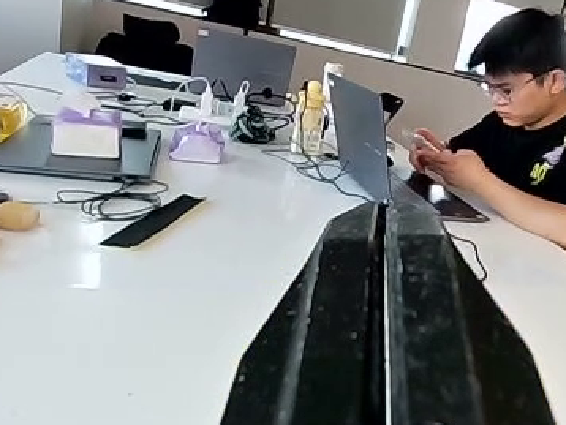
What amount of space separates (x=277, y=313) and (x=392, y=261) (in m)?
0.018

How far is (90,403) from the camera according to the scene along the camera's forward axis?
411 mm

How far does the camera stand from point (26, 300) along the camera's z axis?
1.715 feet

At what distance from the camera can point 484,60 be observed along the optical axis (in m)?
1.006

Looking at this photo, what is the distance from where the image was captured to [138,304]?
0.542 metres

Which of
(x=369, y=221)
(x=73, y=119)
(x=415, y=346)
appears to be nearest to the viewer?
(x=415, y=346)

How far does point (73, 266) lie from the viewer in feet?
1.945

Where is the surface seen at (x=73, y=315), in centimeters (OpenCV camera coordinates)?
(-19.5, 9.7, 51.2)

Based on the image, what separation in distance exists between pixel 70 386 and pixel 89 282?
158 millimetres

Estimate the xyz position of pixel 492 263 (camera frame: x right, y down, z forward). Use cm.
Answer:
(35.1, 8.7, 76.5)

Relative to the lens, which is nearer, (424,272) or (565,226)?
(424,272)

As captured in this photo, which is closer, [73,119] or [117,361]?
[117,361]

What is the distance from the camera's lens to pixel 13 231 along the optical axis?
0.648m

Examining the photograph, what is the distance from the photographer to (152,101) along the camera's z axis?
54.72 inches

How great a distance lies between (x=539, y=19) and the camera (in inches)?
37.25

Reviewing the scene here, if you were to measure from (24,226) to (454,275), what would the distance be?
0.669 metres

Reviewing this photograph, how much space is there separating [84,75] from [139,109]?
0.272m

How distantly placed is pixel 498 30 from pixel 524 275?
1.870 ft

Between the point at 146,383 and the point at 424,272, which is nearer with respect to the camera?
the point at 424,272

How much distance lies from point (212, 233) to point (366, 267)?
66.6cm

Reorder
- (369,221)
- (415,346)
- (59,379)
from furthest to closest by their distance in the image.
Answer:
(59,379) > (369,221) > (415,346)

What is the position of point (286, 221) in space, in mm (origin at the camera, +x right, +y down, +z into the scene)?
(8, 15, 797)

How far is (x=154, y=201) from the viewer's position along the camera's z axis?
0.788m
